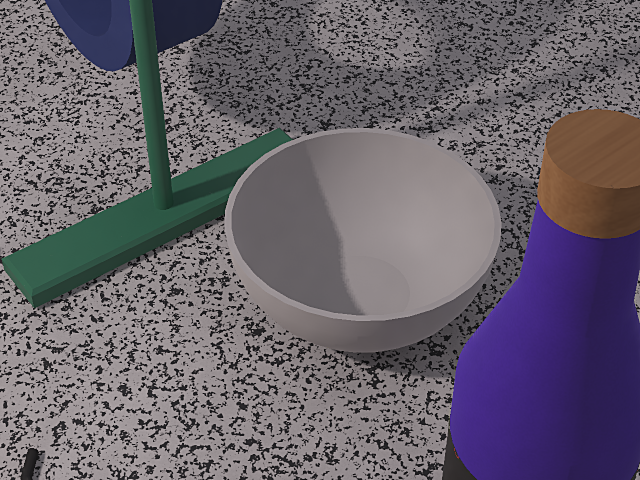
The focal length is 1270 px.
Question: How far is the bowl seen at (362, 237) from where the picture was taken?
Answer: Roughly 61.1 cm.

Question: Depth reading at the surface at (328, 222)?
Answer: Roughly 61.0 cm.

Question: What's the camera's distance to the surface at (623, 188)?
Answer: Roughly 30.5 cm.

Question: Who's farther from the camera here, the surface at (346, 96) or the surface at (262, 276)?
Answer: The surface at (346, 96).

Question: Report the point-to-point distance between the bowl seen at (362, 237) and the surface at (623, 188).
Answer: Roughly 31.1 cm.

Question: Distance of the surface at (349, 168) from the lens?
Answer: Roughly 60.6 cm.

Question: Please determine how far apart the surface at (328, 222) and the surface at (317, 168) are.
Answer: Roughly 2.7 cm.

